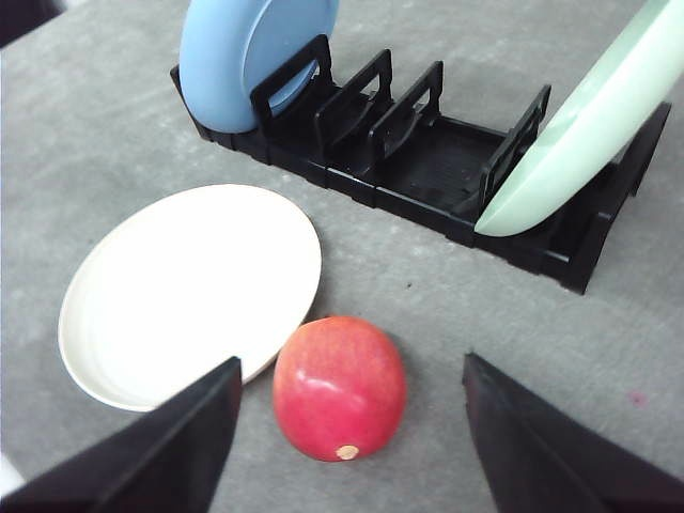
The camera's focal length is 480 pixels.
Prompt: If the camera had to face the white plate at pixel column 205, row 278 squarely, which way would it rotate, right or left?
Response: left

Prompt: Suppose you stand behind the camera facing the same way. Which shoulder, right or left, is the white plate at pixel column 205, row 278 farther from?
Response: right

